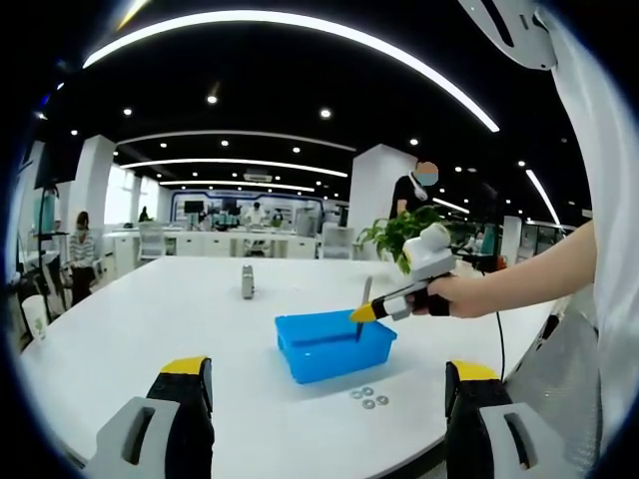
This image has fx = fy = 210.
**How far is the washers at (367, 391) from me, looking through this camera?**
Approximately 24.1cm

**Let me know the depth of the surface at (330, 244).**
Approximately 307.3cm

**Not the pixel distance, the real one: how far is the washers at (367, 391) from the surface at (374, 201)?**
Approximately 337.8cm

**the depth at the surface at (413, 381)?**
Approximately 25.9cm

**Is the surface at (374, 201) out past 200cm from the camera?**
Yes

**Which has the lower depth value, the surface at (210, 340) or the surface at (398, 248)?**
The surface at (210, 340)

